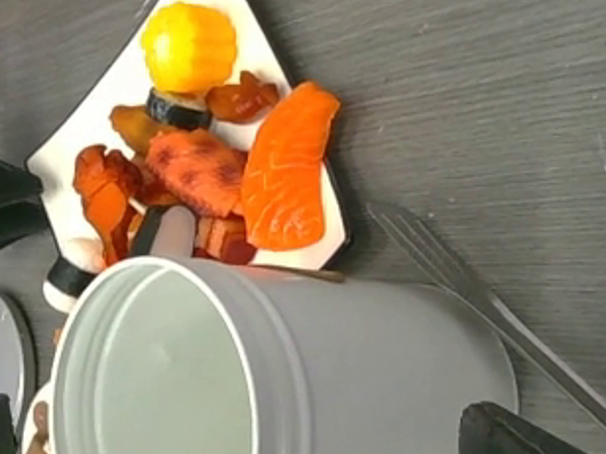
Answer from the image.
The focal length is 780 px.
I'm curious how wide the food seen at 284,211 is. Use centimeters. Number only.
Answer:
3.6
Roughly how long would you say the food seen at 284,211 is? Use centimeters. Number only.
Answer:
7.7
